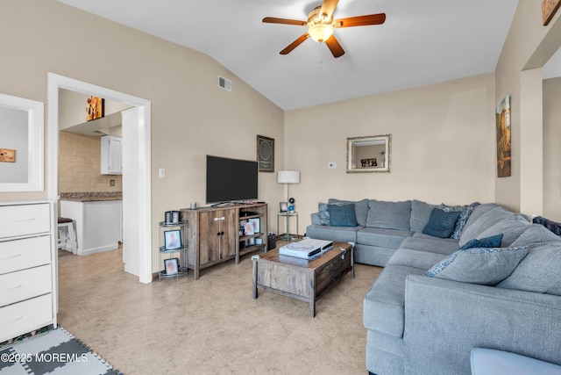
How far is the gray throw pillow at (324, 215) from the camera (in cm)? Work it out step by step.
Edges: (322, 202), (325, 225)
True size ≈ 38.8 cm
Apparent size = √((325 - 322)² + (225 - 202)²) = 23 px
Focal length ≈ 260 px
Distance from the camera = focal length × true size / apparent size = 260 × 38.8 / 23 = 438.6 cm
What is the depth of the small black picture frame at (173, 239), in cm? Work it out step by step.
Edges: (172, 229), (172, 250)
True size ≈ 24.7 cm
Apparent size = 250 - 229 = 21 px
Distance from the camera = focal length × true size / apparent size = 260 × 24.7 / 21 = 305.8 cm
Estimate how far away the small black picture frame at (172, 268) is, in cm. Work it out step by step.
Edges: (171, 258), (171, 275)
True size ≈ 21.5 cm
Apparent size = 275 - 258 = 17 px
Distance from the camera = focal length × true size / apparent size = 260 × 21.5 / 17 = 328.8 cm
